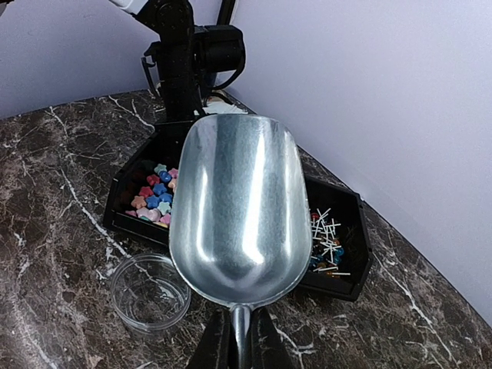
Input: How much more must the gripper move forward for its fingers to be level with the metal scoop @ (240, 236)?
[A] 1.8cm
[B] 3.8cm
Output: B
